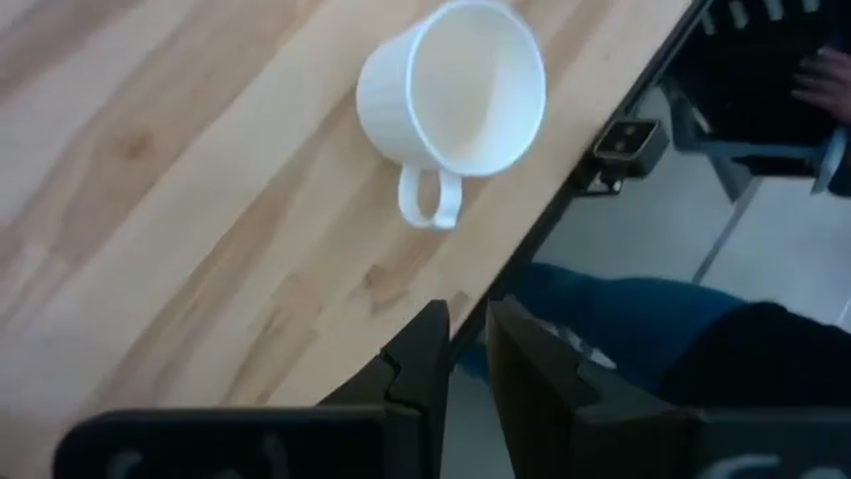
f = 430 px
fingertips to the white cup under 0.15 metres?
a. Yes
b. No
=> b.
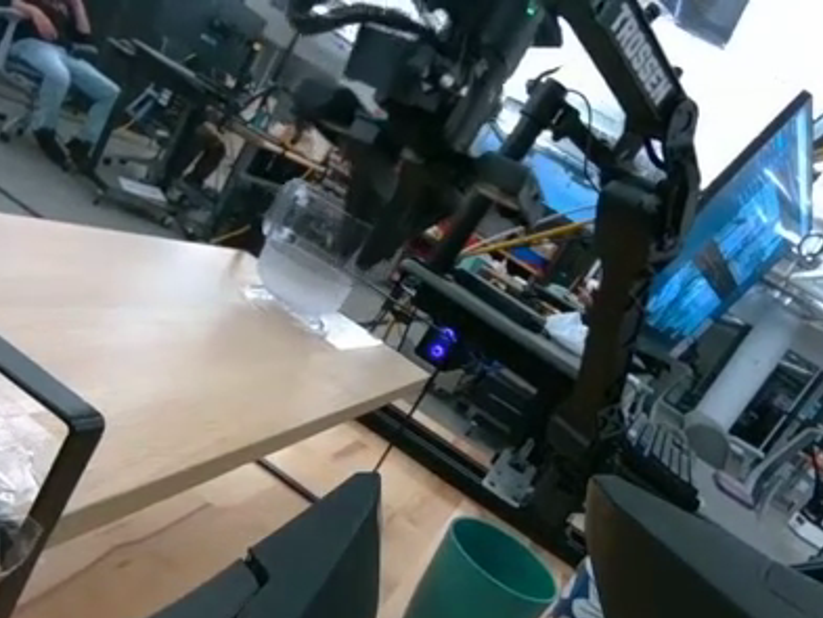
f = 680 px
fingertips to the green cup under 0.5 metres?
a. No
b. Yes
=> b.
